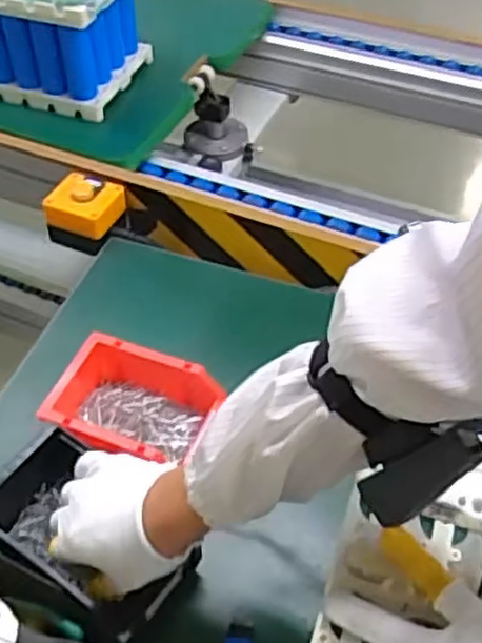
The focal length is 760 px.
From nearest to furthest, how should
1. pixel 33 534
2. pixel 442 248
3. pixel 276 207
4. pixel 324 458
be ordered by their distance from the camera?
1. pixel 442 248
2. pixel 324 458
3. pixel 33 534
4. pixel 276 207

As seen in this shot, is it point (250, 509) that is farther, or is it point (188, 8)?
point (188, 8)

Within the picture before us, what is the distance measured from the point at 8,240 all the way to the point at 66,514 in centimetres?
186.2

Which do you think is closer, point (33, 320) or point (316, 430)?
point (316, 430)

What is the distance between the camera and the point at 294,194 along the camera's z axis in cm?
166.2

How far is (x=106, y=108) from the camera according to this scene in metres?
1.121

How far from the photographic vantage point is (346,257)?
0.942 meters

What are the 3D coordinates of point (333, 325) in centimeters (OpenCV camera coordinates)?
(5.2, 0.2, 42.5)

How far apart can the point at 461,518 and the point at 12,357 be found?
1.543m

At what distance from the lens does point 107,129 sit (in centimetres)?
110.2

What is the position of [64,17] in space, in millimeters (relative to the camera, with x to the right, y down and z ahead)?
(-235, -406, 990)

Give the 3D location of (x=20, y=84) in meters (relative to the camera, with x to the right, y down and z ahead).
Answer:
(-0.336, -0.361, 1.135)

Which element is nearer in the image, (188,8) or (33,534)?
(33,534)

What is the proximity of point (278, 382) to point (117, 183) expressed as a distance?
0.606 meters

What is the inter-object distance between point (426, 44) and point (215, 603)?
1025mm

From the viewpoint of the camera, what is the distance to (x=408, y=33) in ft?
4.341

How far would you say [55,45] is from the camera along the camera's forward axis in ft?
3.437

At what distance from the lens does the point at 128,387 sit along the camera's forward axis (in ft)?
2.542

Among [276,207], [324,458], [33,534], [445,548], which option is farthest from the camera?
[276,207]

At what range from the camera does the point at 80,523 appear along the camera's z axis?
23.06 inches

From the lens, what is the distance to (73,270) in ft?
5.095

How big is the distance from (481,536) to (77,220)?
63.0 cm

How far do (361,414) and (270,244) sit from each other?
52.9 centimetres
